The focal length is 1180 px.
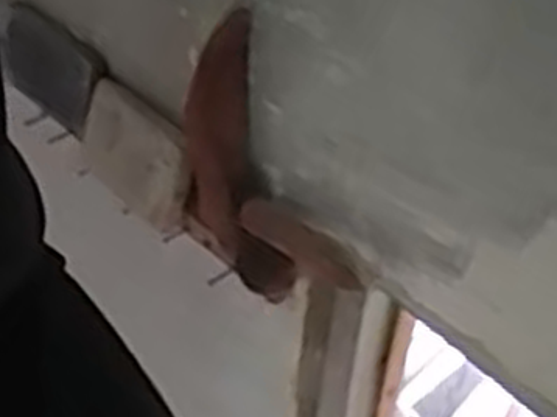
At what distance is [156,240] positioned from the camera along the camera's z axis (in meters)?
0.889

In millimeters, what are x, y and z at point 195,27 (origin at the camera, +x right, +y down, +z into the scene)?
(-54, -118, 786)

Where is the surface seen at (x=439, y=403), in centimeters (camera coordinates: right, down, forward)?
(26.5, 32.1, 193.0)

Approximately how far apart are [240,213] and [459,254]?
0.566 feet

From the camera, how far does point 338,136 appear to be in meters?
0.715

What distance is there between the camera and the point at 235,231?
0.808 metres

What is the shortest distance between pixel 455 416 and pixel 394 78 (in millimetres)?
1396

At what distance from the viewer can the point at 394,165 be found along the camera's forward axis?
2.255 ft

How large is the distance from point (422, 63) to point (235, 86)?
0.168m

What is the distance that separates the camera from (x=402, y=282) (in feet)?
2.428

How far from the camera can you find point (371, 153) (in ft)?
2.292

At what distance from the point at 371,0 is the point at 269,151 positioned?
0.163 m

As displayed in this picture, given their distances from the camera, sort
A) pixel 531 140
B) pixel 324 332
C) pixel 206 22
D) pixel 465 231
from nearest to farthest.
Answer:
pixel 531 140
pixel 465 231
pixel 206 22
pixel 324 332

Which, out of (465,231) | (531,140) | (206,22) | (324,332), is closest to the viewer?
(531,140)

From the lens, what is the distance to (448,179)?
0.656m

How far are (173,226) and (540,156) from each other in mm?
351

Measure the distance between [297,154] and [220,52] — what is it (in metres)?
0.081

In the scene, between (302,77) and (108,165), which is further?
(108,165)

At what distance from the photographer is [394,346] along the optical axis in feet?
2.907

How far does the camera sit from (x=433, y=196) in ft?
2.206

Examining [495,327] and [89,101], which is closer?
[495,327]

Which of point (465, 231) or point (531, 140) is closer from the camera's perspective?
point (531, 140)

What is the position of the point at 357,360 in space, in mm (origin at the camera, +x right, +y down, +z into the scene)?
(59, 113, 878)
